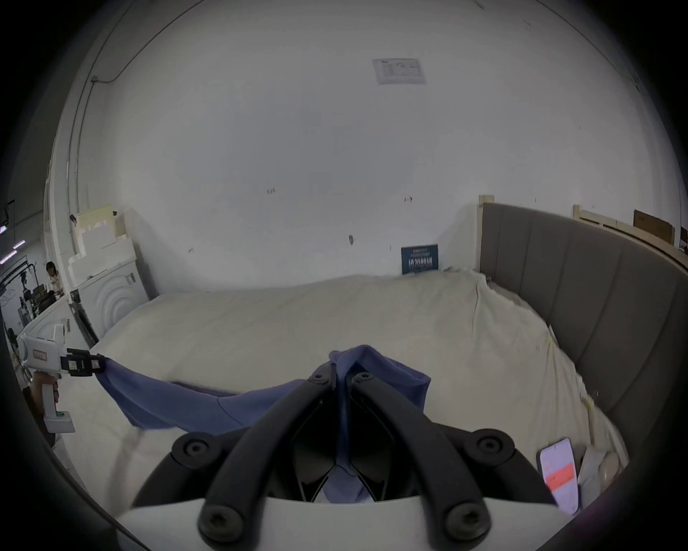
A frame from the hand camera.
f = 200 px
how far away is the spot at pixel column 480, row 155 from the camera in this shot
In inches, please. 26.9 in.
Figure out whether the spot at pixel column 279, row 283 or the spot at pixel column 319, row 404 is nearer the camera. The spot at pixel column 319, row 404.
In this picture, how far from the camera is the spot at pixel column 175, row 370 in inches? 16.8 in.
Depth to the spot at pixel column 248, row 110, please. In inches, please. 27.7 in.
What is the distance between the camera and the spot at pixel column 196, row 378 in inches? 15.9 in.
